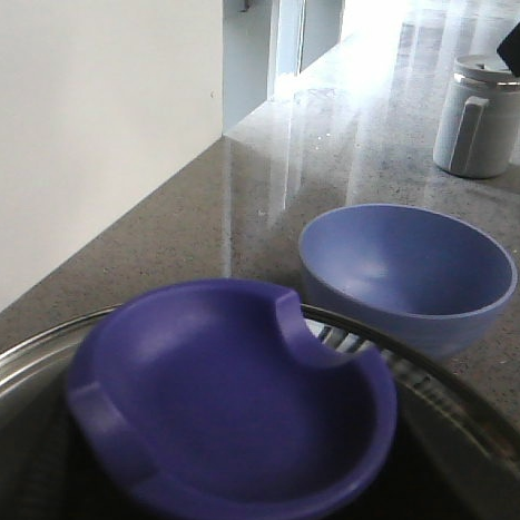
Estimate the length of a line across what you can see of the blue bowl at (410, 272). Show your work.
True size ≈ 14.8 cm
Opposite edges: (306, 226), (500, 313)
Size in the image = √((500 - 306)² + (313 - 226)²) = 213 px
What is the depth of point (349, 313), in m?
0.369
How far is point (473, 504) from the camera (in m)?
0.079
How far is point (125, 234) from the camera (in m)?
0.532
